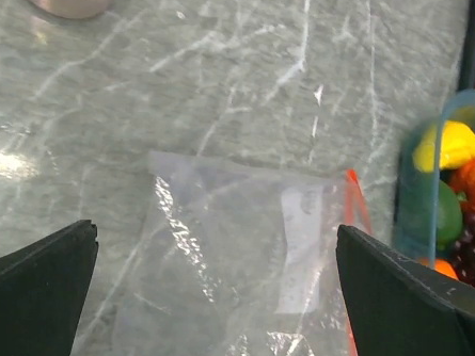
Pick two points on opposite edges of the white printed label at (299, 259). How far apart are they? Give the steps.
Physical size ≈ 13.1 cm
Edges: (298, 312), (302, 189)
Apparent size = √((302 - 298)² + (312 - 189)²) = 123 px
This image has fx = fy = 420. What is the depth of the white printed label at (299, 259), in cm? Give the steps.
Distance from the camera = focal length · physical size / apparent size = 420 · 13.1 / 123 = 44.7 cm
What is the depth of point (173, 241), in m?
0.38
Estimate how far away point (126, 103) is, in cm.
36.5
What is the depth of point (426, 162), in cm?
46.9
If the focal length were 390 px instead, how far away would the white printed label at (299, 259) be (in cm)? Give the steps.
Distance from the camera = focal length · physical size / apparent size = 390 · 13.1 / 123 = 41.5 cm
